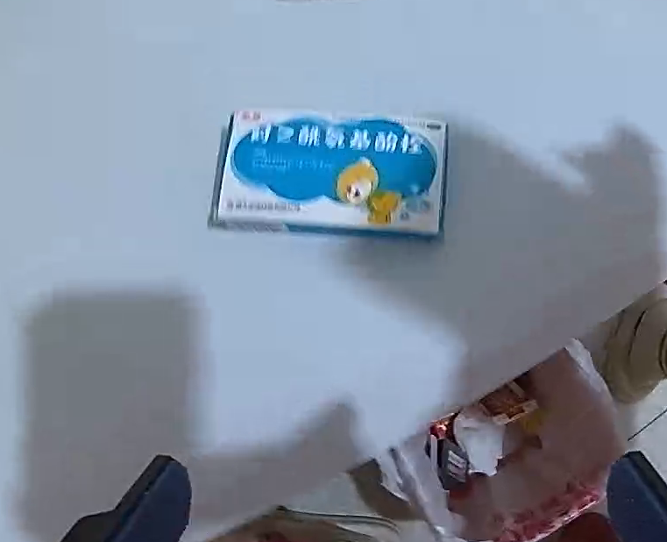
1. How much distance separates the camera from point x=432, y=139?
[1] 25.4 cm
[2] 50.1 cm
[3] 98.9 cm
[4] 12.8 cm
1
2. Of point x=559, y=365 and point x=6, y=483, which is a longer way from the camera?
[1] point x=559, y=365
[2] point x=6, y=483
1
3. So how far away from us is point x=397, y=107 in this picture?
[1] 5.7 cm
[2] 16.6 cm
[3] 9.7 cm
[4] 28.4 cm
4
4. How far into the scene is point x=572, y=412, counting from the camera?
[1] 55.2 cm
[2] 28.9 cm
1
